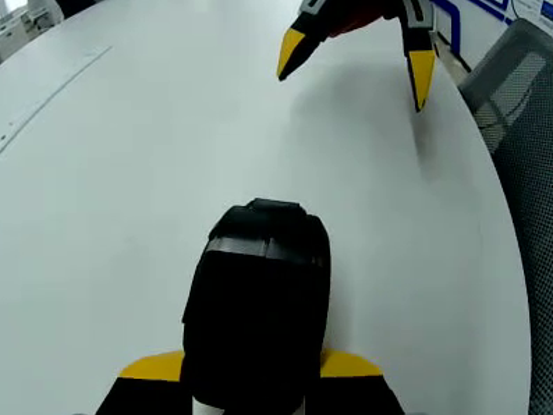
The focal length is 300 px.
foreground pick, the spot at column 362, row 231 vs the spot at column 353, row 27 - the spot at column 362, row 231
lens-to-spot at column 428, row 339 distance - 0.149 m
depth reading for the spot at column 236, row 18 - 0.477 m
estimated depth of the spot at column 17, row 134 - 0.277 m
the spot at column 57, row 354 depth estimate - 0.133 m
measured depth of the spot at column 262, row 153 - 0.238 m
